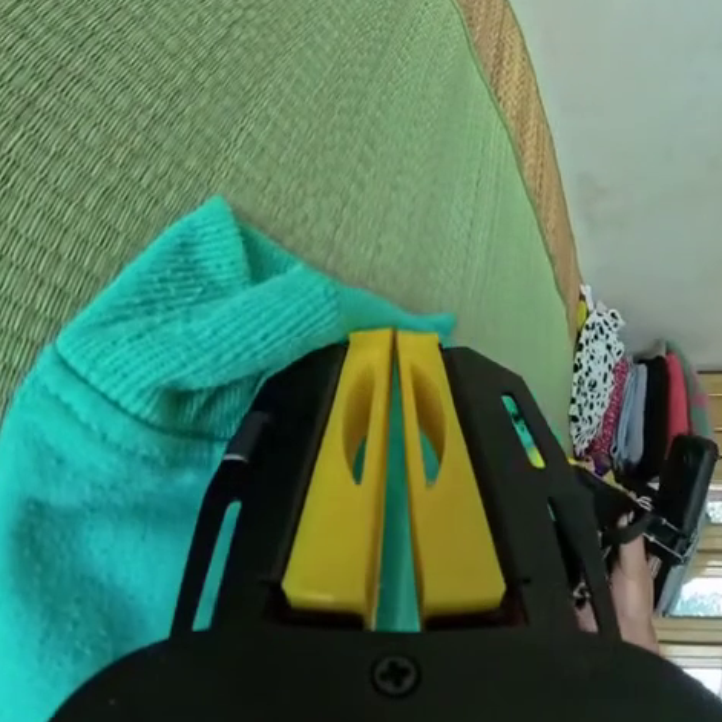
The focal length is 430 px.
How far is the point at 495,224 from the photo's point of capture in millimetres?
439

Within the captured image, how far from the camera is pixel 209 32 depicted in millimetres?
140

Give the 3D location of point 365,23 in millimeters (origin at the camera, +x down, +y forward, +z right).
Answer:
(-221, 232, -1)

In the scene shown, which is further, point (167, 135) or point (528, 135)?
point (528, 135)

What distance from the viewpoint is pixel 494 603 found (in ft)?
0.200

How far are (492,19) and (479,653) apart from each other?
0.675 m

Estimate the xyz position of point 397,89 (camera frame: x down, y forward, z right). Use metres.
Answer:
(-0.190, 0.266, 0.023)

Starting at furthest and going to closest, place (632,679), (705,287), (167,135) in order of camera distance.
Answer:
(705,287) → (167,135) → (632,679)

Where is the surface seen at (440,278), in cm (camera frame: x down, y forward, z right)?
(-6.3, 32.3, 6.1)

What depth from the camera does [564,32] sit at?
1.842 ft

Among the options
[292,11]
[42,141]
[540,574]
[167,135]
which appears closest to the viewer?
[540,574]

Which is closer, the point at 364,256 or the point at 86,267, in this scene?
the point at 86,267

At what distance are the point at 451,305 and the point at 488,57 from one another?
0.355 m

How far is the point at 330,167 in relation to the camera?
211 mm

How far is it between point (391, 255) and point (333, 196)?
6.2 cm

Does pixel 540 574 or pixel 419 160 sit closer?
pixel 540 574

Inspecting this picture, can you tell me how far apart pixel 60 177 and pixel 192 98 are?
63 mm

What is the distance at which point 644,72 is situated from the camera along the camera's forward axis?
568mm

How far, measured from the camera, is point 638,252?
1007 millimetres

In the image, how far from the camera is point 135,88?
0.120 metres

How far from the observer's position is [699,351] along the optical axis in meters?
1.358

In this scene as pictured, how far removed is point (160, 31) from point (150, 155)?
1.98 inches

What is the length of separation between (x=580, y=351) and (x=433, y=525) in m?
1.085
